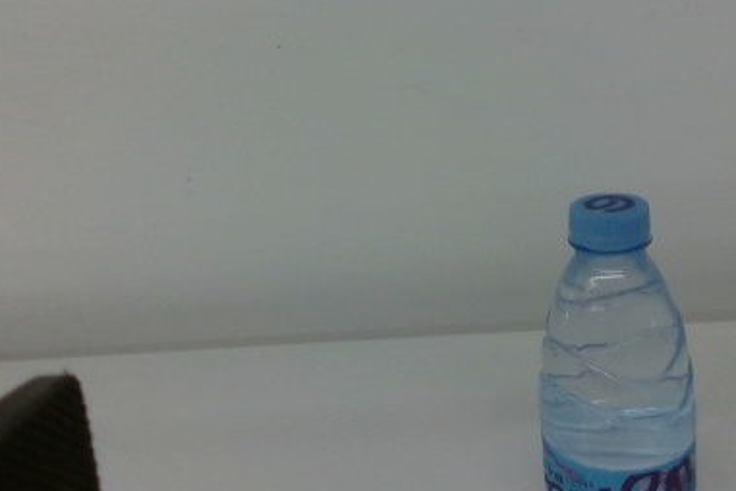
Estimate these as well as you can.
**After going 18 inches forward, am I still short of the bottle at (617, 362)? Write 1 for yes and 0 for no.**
0

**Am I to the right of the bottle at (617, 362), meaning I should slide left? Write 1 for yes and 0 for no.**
0

